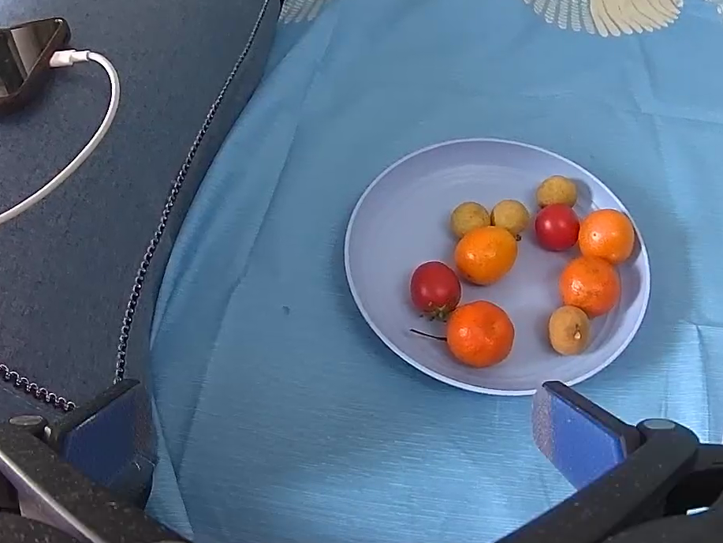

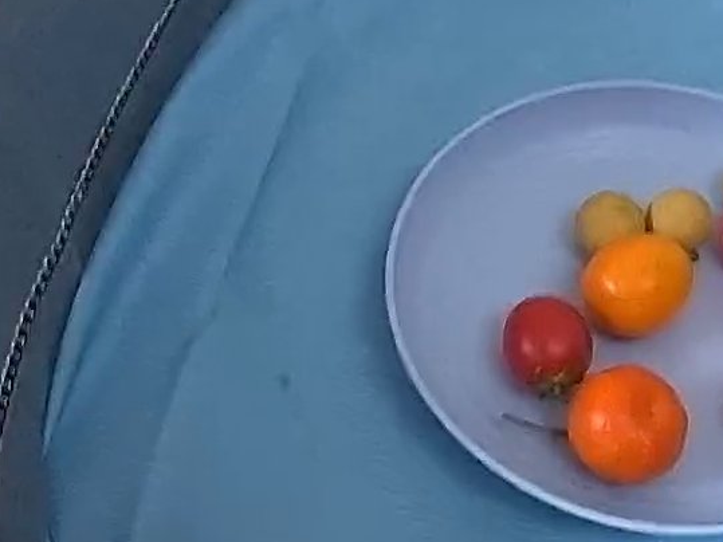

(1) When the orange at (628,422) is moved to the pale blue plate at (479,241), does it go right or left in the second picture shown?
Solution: Left.
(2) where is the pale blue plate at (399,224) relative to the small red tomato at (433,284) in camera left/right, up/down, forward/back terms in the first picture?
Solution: Left: 0.017 meters, up: 0.038 meters and forward: 0.045 meters.
